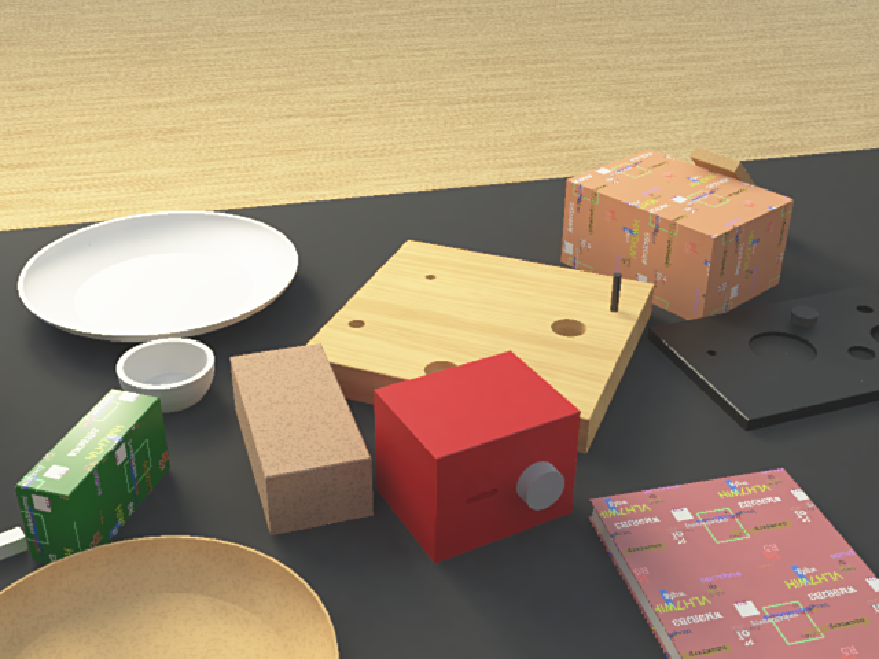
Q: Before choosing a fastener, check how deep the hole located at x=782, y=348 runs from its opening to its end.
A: approx. 0.3 cm
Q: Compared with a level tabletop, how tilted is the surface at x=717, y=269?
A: approx. 90°
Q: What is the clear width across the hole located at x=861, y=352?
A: approx. 1.8 cm
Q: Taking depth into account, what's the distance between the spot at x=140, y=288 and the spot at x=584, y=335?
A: approx. 33.5 cm
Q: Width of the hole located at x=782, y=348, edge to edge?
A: approx. 4.5 cm
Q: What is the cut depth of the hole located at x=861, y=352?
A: approx. 0.4 cm
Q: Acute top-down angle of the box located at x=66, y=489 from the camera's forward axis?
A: approx. 16°
